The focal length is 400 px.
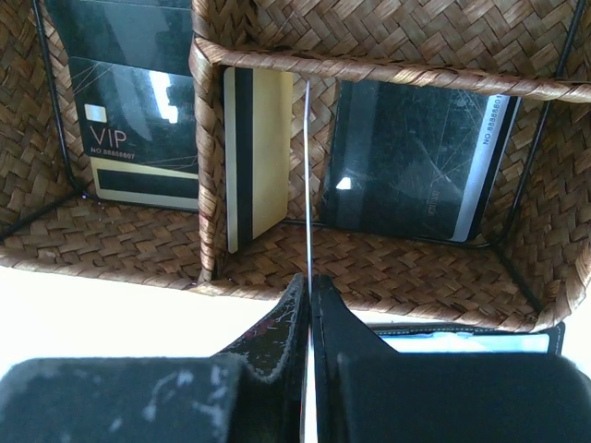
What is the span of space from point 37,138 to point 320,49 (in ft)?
0.501

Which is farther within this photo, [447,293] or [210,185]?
[447,293]

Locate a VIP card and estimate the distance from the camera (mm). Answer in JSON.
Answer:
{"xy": [131, 130], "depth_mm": 222}

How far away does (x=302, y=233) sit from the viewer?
0.228 meters

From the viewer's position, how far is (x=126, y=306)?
0.288 meters

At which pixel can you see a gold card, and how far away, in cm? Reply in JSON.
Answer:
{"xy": [255, 156], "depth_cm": 18.9}

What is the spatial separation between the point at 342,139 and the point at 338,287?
77 millimetres

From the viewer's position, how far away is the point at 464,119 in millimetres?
193

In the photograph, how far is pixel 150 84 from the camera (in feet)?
0.677

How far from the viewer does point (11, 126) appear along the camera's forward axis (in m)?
0.197

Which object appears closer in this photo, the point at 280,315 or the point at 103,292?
the point at 280,315

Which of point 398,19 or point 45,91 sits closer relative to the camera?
point 398,19

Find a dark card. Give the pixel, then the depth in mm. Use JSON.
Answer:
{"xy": [413, 156], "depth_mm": 205}

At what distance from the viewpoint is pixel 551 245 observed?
0.564 ft

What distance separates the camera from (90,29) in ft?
0.641

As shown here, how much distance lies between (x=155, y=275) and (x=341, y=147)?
11.0 cm

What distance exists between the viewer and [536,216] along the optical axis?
0.620ft

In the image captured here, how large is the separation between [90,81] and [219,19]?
0.337 ft

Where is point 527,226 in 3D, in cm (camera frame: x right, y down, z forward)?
(12.0, 0.3, 19.6)

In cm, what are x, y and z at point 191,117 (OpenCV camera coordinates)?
(-5.4, -5.4, 21.3)
